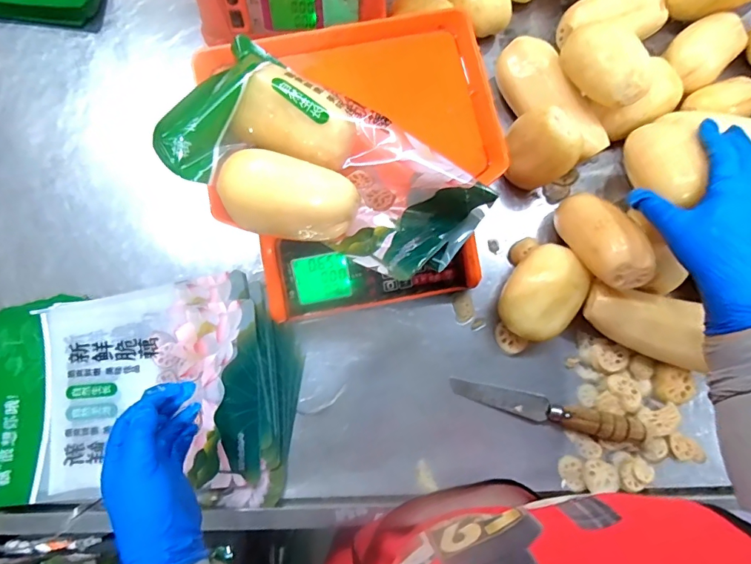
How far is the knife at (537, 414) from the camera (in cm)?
49.6
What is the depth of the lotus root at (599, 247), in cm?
48.7
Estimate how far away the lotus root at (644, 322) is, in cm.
49.7
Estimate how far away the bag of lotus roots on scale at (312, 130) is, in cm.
39.5
